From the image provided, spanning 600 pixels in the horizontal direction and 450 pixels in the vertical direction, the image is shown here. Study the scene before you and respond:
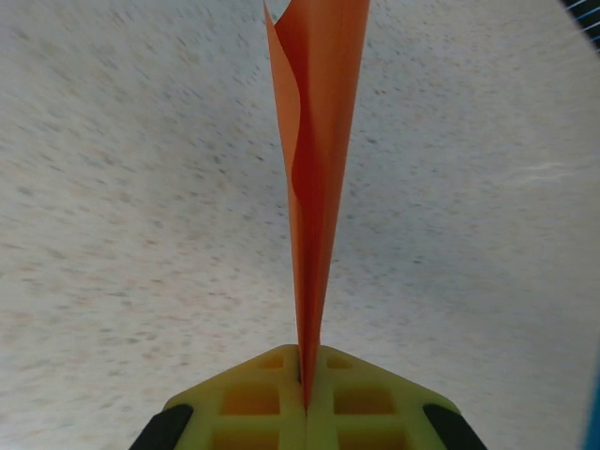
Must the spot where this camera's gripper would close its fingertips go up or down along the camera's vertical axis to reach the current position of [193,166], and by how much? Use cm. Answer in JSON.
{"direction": "up", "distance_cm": 7.2}

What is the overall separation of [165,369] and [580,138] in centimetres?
48.5

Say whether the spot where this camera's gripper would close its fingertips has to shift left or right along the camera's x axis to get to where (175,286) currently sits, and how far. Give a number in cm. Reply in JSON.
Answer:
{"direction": "left", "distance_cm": 7.4}

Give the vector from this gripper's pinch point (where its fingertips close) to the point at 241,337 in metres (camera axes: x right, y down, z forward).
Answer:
(-0.039, 0.033, 0.135)

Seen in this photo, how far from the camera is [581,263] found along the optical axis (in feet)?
1.351

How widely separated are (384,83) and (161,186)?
186mm

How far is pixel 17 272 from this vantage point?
0.581 feet

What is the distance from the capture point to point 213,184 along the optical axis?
0.222m

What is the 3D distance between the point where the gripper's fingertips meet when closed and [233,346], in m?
0.145

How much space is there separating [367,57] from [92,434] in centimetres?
30.0

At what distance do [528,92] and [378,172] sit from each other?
0.716ft

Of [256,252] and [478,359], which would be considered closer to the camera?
[256,252]

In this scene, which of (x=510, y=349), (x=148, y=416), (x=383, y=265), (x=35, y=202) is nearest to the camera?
(x=35, y=202)

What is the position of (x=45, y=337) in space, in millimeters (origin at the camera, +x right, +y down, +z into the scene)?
(-128, 55, 182)

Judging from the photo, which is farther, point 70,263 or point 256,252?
point 256,252

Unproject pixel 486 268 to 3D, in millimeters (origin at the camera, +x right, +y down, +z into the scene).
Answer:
(170, 37, 335)

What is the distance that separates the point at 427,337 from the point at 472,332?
0.184ft

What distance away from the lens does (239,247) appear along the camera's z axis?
0.229 m

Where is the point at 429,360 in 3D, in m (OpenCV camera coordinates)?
(0.106, 0.109, 0.301)

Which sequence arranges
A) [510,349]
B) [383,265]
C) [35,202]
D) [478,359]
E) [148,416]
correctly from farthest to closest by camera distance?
1. [510,349]
2. [478,359]
3. [383,265]
4. [148,416]
5. [35,202]

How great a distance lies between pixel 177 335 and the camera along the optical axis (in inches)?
8.30

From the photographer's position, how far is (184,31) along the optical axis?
0.708 feet

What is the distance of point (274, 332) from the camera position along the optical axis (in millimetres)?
239

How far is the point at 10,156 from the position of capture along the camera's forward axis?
177mm

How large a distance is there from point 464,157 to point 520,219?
0.320 ft

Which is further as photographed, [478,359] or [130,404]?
[478,359]

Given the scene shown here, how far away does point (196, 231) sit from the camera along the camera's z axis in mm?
217
